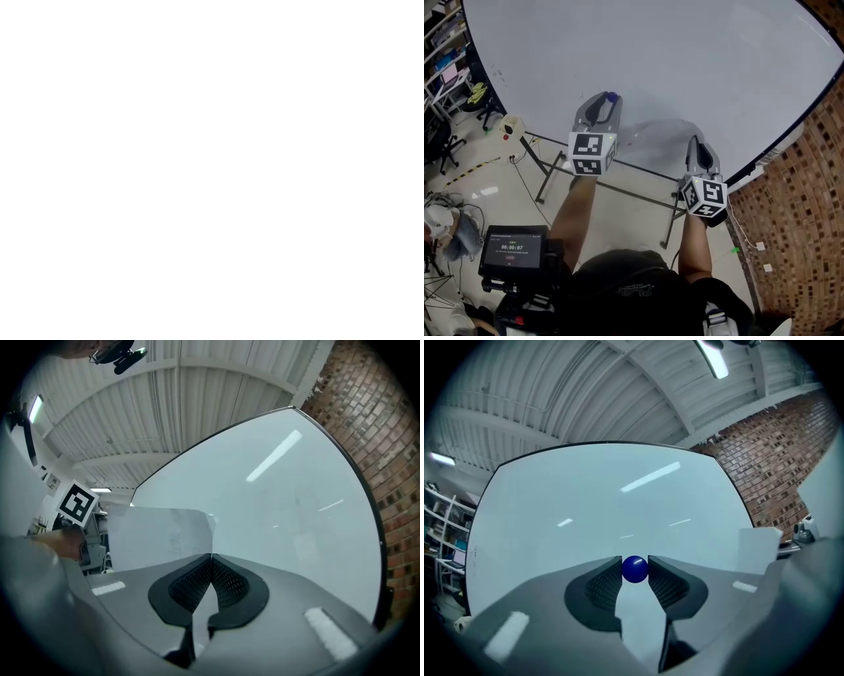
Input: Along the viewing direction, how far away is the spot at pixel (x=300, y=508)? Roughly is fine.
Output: About 13 cm from the camera.
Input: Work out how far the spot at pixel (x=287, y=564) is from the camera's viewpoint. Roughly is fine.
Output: The depth is 12 cm.
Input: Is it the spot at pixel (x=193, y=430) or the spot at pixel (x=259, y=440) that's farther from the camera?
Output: My answer is the spot at pixel (x=193, y=430).
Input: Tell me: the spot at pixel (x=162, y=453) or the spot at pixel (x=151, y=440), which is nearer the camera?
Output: The closer one is the spot at pixel (x=151, y=440).
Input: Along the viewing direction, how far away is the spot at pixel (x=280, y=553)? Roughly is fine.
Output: About 13 cm.
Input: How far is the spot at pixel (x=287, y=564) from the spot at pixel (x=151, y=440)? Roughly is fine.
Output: It comes to 222 cm.
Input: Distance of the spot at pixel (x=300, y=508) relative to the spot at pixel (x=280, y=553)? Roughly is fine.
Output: 8 cm or so.
